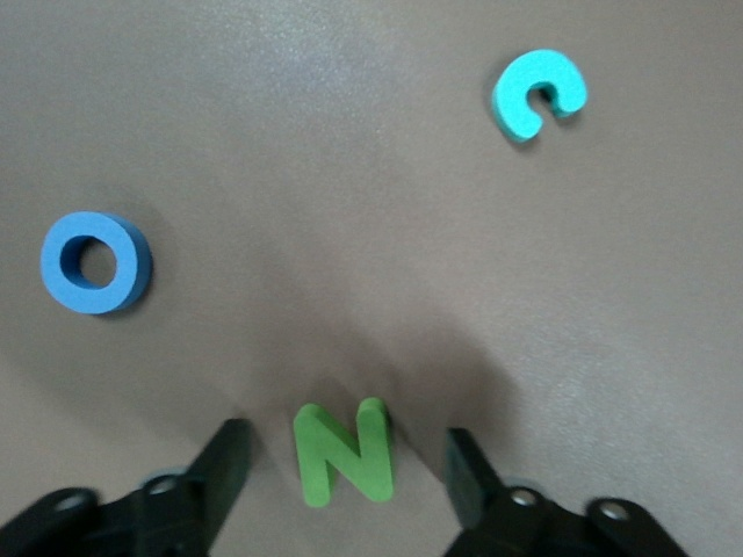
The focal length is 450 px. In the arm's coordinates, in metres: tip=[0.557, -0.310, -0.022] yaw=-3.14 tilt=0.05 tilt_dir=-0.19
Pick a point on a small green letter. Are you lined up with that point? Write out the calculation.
Small green letter: at (329, 449)
Going straight down, the gripper lands at: (346, 453)
Offset right in the picture: about -0.002 m
Offset up in the picture: about 0.012 m
Picture right, in the arm's axes = (cos(yaw), sin(yaw)) = (cos(-3.14), sin(-3.14)) = (-1.000, -0.002)
Picture up, in the arm's axes = (-sin(yaw), cos(yaw)) = (0.002, -1.000)
Move = offset right * picture right + offset up * picture up = -0.002 * (-1.000, -0.002) + 0.012 * (0.002, -1.000) = (0.002, -0.012) m
Target = tip + move = (0.557, -0.310) + (0.002, -0.012) = (0.559, -0.322) m
Length of the move = sqrt(0.002^2 + (-0.012)^2) = 0.012 m
Lined up (within 0.02 m)? 0.012 < 0.02, so yes
